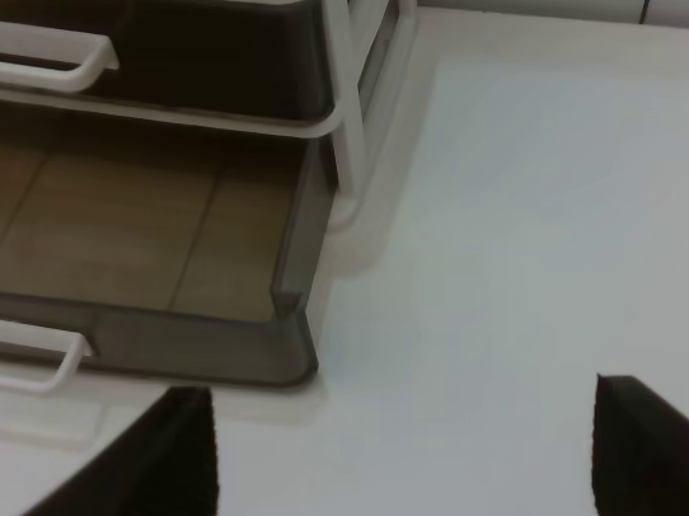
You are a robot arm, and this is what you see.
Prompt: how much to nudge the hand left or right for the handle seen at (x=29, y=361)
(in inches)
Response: left 7.6

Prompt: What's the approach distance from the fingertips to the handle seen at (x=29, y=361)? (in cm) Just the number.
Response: 28.6

